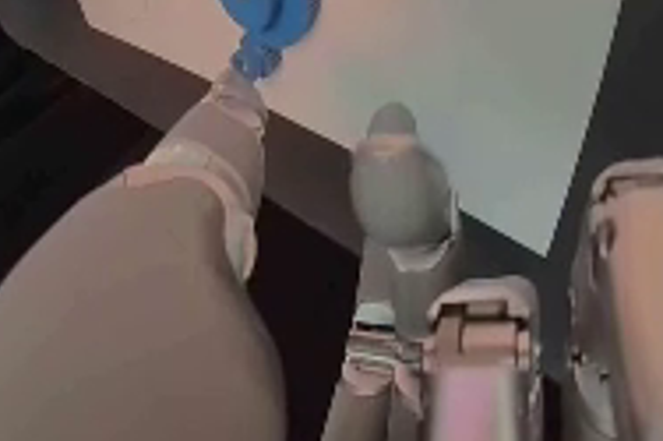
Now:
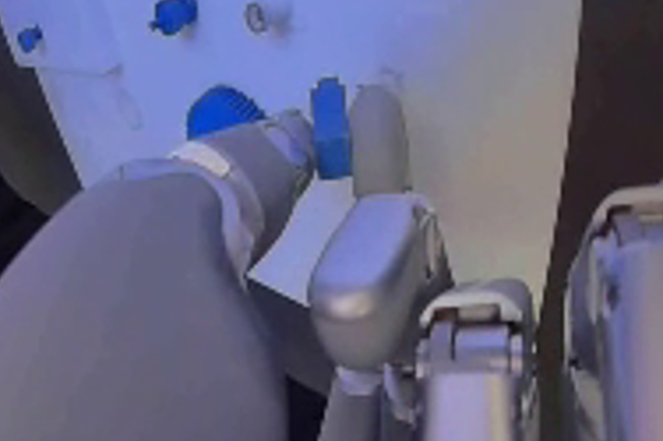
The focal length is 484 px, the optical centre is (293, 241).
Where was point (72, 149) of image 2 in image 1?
out of view
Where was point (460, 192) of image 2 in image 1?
[513, 0]
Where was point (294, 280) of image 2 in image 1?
[315, 103]
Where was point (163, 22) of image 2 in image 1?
out of view
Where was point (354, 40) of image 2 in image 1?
out of view
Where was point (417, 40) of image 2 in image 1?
out of view
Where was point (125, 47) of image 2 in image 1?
out of view
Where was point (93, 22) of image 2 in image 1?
out of view
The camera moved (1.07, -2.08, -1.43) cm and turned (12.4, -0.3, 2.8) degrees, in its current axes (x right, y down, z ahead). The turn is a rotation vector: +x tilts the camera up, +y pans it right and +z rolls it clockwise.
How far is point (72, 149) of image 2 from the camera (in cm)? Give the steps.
Match in image 1: out of view, so can't triangulate
Estimated depth ≈ 39.1 cm
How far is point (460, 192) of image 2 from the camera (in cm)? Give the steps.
Match in image 1: (513, 0)
Lens distortion: too large to triangulate
Estimated depth ≈ 16.6 cm
